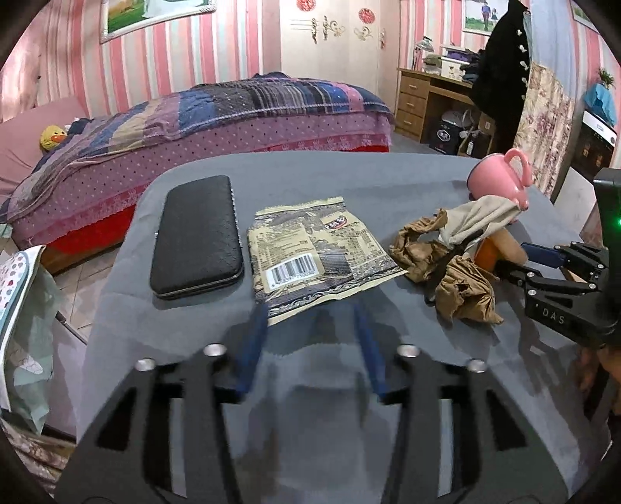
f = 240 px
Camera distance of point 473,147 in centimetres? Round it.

159 cm

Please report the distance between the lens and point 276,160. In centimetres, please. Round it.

32 cm

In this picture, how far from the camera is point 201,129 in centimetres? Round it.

77 cm

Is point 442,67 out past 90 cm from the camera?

Yes

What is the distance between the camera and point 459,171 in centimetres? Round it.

32 cm

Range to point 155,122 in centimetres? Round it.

71 cm

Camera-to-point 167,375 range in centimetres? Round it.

6 cm

